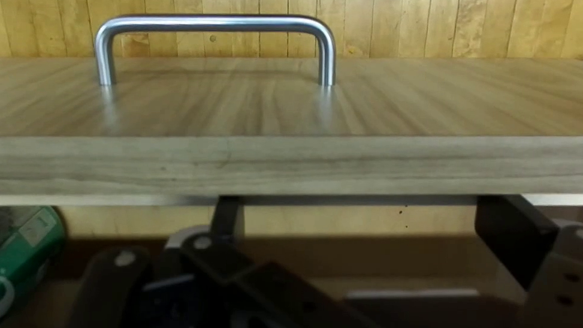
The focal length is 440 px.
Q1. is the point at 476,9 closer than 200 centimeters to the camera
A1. yes

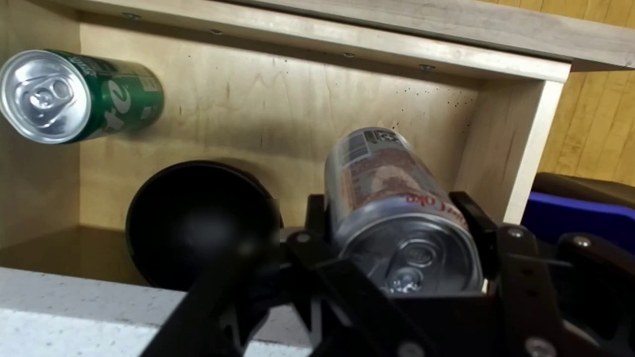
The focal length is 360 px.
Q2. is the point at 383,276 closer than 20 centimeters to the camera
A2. yes

